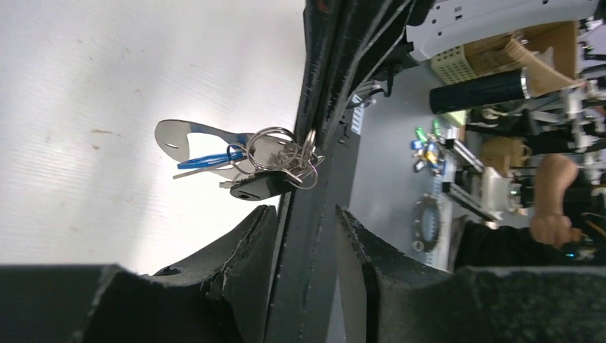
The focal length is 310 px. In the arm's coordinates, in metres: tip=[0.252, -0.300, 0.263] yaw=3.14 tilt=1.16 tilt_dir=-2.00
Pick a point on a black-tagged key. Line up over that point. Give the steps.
Black-tagged key: pixel (268, 185)
Going straight down, the gripper lands at: (149, 209)
Offset right in the picture ≈ -0.011 m (as if seen from straight overhead; perspective puts the point's pixel right of the landing spot)
Offset up in the picture ≈ 0.014 m
Picture right, in the arm's axes = (cos(yaw), sin(yaw)) = (cos(3.14), sin(3.14)) = (-1.000, 0.002)
Picture up, in the arm's axes = (-sin(yaw), cos(yaw)) = (-0.002, -1.000)
Move = offset right · picture right + offset up · picture up = -0.011 · (-1.000, 0.002) + 0.014 · (-0.002, -1.000) = (0.011, -0.014) m
New position = tip + move = (0.252, -0.300) + (0.011, -0.014) = (0.263, -0.314) m
Length of the move = √(0.011² + (-0.014)²) = 0.018 m
Already lined up (within 0.02 m)? 0.018 < 0.02, so yes
